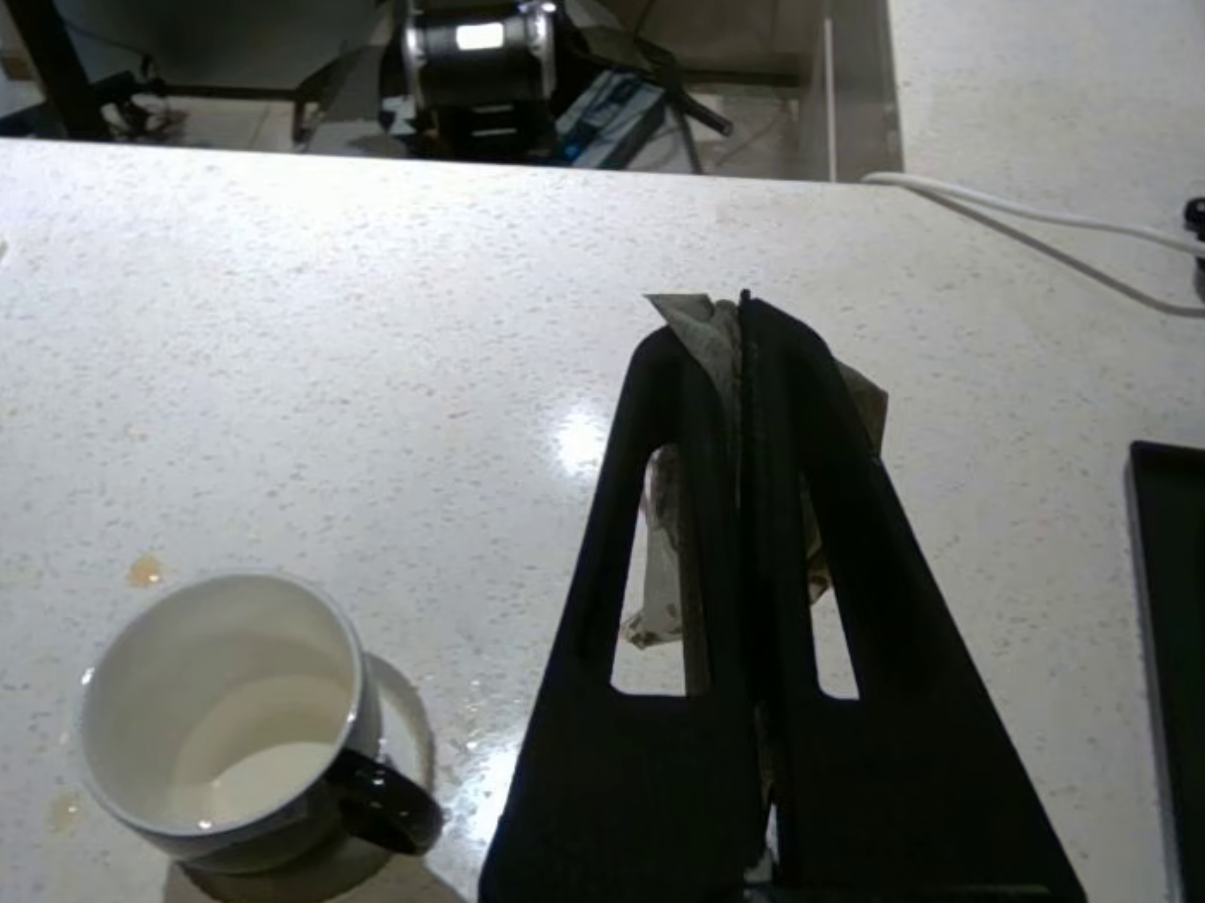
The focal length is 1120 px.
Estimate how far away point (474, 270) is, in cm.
60.0
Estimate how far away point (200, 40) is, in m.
1.908
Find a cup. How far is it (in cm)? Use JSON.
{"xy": [240, 767], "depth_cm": 41.7}
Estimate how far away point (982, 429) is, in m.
0.520
